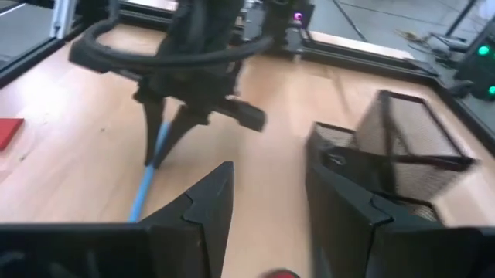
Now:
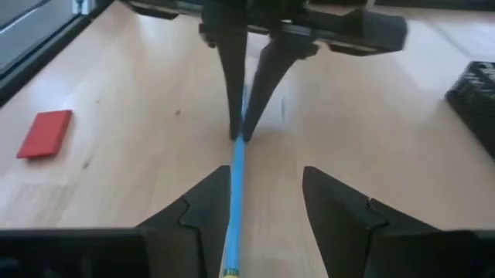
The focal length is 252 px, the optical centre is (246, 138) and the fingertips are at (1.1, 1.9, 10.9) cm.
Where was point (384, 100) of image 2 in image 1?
[258, 141]
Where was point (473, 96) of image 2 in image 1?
[313, 146]
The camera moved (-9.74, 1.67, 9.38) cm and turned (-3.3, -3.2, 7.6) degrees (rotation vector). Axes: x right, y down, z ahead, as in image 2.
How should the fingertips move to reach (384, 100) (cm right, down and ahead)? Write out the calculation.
Match in image 1: (258, 141)
Lens distortion: small
Corrected for the turn = (258, 141) rotated by (3.3, 3.2, -7.6) degrees = (271, 124)
Parallax in x = 271 - 384 = -113 px
Pixels from centre = 271 - 246 = 25 px
Depth = (focal length * move right - pixels from centre * move ahead) / parallax = (252 * (-9.74) - 25 * 9.38) / (-113) = (-2454.48 - 234.5) / (-113) = -2688.98 / (-113) = 23.8 cm
Right of the camera = (x - centre x) * depth / focal length = (384 - 246) * 23.8 / 252 = 13.0 cm
Down from the camera = (y - centre y) * depth / focal length = (100 - 138) * 23.8 / 252 = -3.6 cm
From the fingertips = (right, down, depth) - fingertips = (13.0, -3.6, 23.8) - (1.1, 1.9, 10.9) = (11.9, -5.5, 12.9) cm
If I closed now, would that point be between the fingertips? no
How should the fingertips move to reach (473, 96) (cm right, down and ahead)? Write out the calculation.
Match in image 1: (313, 146)
Lens distortion: small
Corrected for the turn = (313, 146) rotated by (3.3, 3.2, -7.6) degrees = (328, 121)
Parallax in x = 328 - 473 = -145 px
Pixels from centre = 328 - 246 = 82 px
Depth = (focal length * move right - pixels from centre * move ahead) / parallax = (252 * (-9.74) - 82 * 9.38) / (-145) = (-2454.48 - 769.16) / (-145) = -3223.64 / (-145) = 22.2 cm
Right of the camera ≈ 20.3 cm
Down from the camera ≈ -3.7 cm
From the fingertips = (right, down, depth) - fingertips = (20.3, -3.7, 22.2) - (1.1, 1.9, 10.9) = (19.2, -5.6, 11.3) cm
If I closed now, would that point be between the fingertips? no
